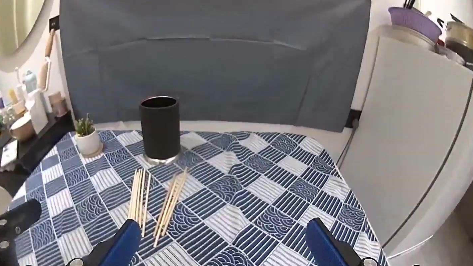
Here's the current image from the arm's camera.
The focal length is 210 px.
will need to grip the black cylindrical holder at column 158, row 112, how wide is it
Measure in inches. Best guess: 3.9 in.
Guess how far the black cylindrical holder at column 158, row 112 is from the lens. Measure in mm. Approximately 467 mm.
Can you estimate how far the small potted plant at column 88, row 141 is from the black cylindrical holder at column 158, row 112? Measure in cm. It comes to 25.7 cm.
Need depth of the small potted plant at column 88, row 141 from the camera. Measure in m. That's 0.519 m.
